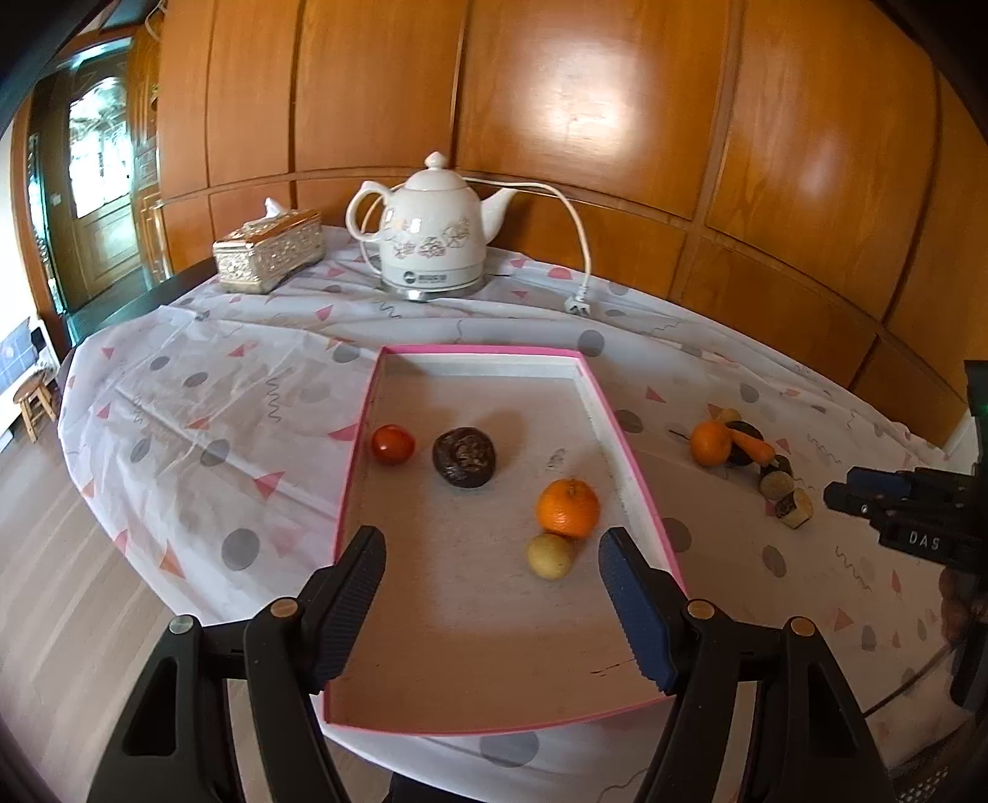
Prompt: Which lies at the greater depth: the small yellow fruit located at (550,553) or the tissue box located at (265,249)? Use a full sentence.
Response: Out of the small yellow fruit located at (550,553) and the tissue box located at (265,249), the one further from the camera is the tissue box.

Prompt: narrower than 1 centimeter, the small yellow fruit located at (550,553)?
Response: Nope

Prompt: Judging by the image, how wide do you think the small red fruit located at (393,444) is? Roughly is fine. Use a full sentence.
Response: The true width of the small red fruit located at (393,444) is 3 centimeters.

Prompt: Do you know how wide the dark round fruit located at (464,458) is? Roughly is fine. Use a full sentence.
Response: A grasp on the dark round fruit located at (464,458) requires a jaw opening of about 4 centimeters.

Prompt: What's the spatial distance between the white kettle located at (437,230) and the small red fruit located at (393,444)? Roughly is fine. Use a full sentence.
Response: The straight-line distance between the white kettle located at (437,230) and the small red fruit located at (393,444) is 31 centimeters.

